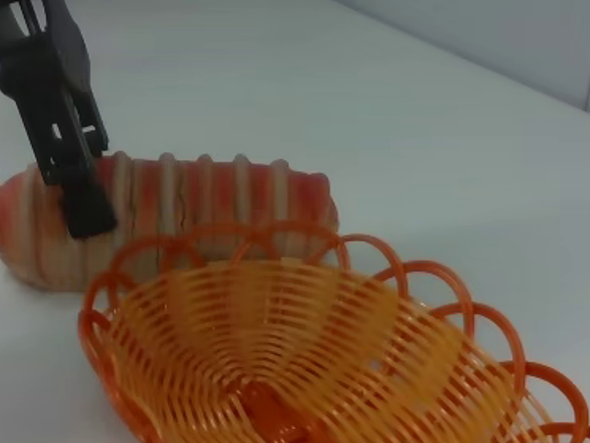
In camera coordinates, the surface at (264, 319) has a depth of 0.335 metres.
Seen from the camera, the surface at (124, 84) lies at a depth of 0.632 metres.
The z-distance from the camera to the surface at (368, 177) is 0.512 metres.
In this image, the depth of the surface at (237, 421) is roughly 0.307 metres.
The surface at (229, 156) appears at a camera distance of 0.528 metres.
